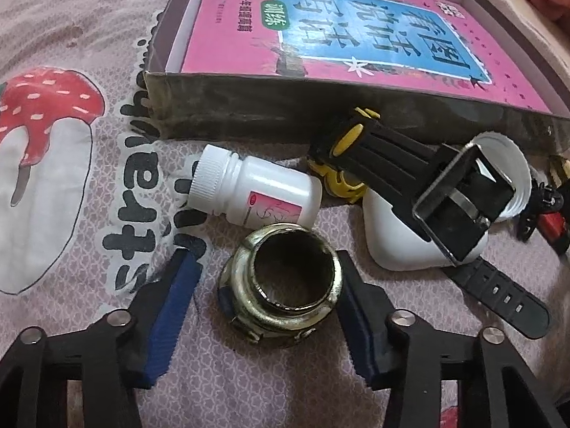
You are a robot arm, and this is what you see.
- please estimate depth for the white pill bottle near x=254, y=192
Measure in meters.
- around 0.110 meters
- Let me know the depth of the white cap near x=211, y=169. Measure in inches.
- around 4.4 inches
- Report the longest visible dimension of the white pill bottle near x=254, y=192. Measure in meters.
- around 0.046 meters
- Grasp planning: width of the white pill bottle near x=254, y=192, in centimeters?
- around 2.5 centimeters
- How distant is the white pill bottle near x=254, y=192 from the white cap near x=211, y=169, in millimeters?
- around 17 millimeters
